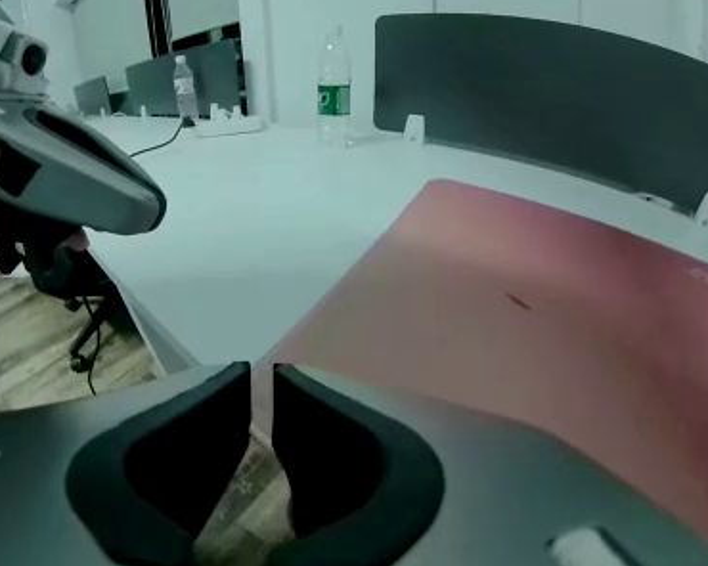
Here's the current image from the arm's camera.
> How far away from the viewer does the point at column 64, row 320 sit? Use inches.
36.8 inches
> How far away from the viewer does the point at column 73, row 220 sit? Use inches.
3.3 inches
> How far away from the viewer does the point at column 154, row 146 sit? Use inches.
20.8 inches
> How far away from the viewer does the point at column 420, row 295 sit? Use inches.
8.8 inches
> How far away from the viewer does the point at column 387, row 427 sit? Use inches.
2.8 inches
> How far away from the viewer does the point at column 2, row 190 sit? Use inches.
2.3 inches
